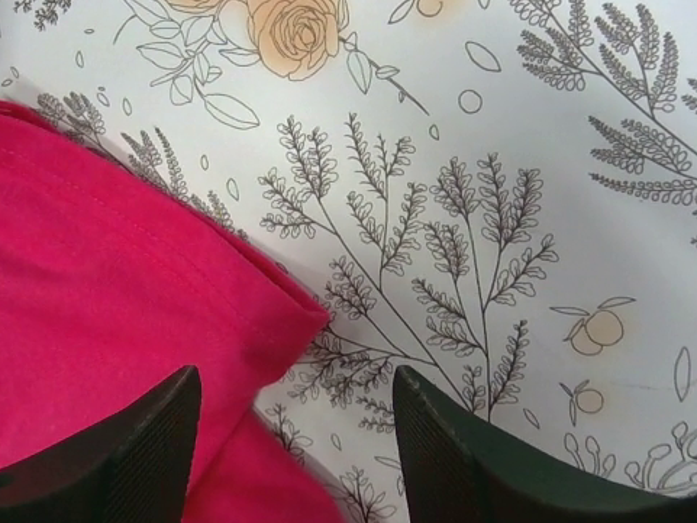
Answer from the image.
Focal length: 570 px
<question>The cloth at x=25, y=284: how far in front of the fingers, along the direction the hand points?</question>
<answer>5.3 centimeters.</answer>
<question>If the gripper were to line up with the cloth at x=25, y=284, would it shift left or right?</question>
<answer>Left.</answer>
